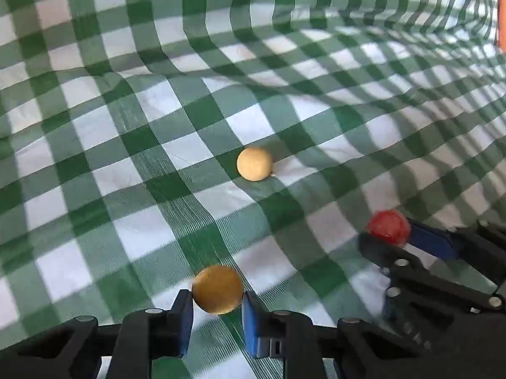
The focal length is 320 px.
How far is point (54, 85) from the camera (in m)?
0.262
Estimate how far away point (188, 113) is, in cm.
26.5
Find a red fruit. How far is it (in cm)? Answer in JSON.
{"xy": [389, 227], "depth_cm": 18.6}
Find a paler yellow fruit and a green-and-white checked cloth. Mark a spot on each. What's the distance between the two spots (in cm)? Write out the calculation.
Paler yellow fruit: at (255, 164), depth ≈ 22.7 cm
Green-and-white checked cloth: at (100, 129), depth ≈ 25.3 cm
Gap in the image plane ≈ 13.4 cm
Depth gap = 25.3 - 22.7 = 2.6 cm
Distance = sqrt(gap in the image plane^2 + depth gap^2) = sqrt(13.4^2 + 2.6^2) = 13.6 cm
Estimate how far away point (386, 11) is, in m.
0.380
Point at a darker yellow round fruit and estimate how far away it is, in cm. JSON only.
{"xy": [218, 289], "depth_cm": 14.3}
